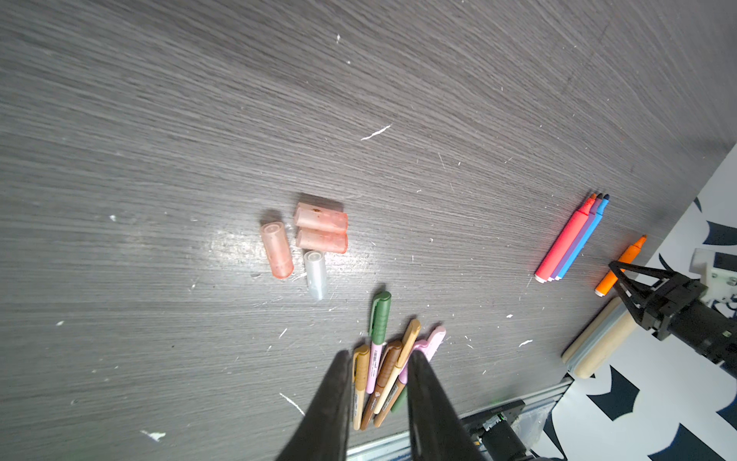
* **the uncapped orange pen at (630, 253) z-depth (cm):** 46
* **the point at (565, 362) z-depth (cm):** 54
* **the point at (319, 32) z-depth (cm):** 15
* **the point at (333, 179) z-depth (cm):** 18
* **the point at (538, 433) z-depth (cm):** 71
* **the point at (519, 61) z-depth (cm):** 21
